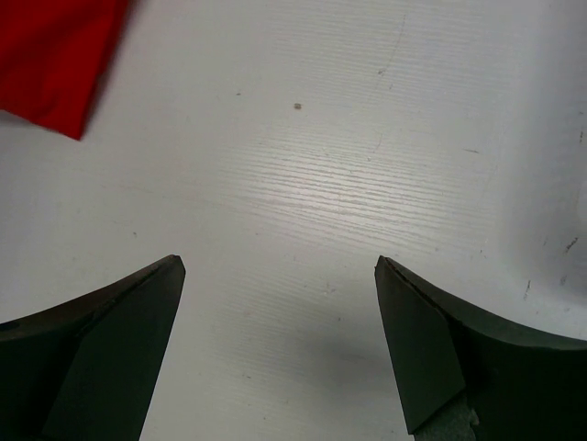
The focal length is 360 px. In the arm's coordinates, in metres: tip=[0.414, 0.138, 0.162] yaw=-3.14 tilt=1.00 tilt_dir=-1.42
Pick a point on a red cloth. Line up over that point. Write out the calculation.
Red cloth: pixel (58, 43)
Going straight down, the gripper lands at: (325, 264)
Error right in the image ≈ -0.256 m
Error up in the image ≈ 0.207 m
Image right, in the arm's axes = (cos(yaw), sin(yaw)) = (cos(-3.14), sin(-3.14)) = (-1.000, -0.002)
Image up, in the arm's axes = (-sin(yaw), cos(yaw)) = (0.002, -1.000)
Move = error right * image right + error up * image up = -0.256 * (-1.000, -0.002) + 0.207 * (0.002, -1.000) = (0.256, -0.206) m
New position = tip + move = (0.414, 0.138) + (0.256, -0.206) = (0.670, -0.068) m
Distance to move = sqrt(0.256^2 + (-0.206)^2) = 0.329 m
Lined up before the move (within 0.02 m)? 0.329 >= 0.02, so no
